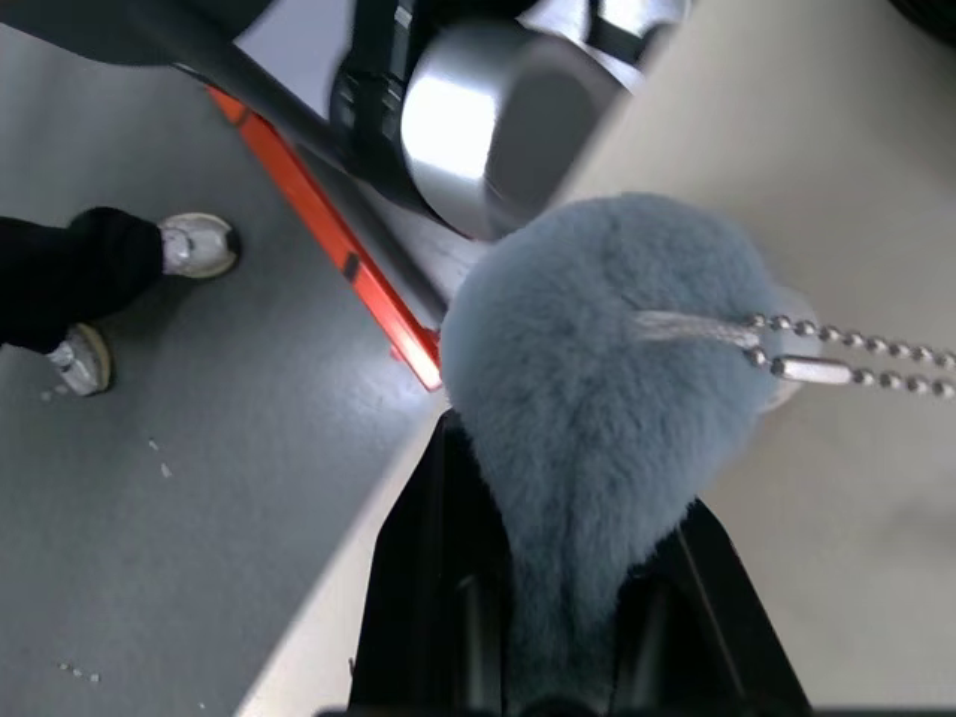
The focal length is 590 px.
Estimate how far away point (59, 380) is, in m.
1.07
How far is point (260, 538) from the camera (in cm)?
97.9
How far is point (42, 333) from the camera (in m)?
0.93
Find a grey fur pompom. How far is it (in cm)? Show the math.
Location: (613, 405)
Edges: (442, 357), (688, 504)
Apparent size = sqrt((688 - 442)**2 + (504 - 357)**2) = 287 px
True size ~ 3.2 cm
Distance from the camera = focal length * true size / apparent size = 590 * 3.2 / 287 = 6.6 cm
